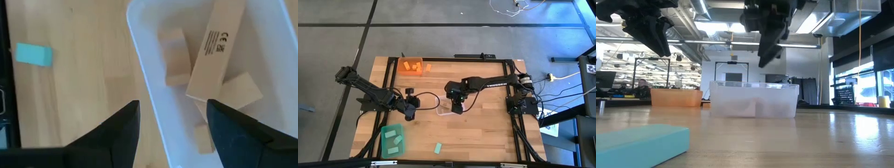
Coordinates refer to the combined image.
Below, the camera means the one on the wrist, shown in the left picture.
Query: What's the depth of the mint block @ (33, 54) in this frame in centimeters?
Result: 27.6 cm
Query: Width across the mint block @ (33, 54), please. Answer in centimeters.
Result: 3.1 cm
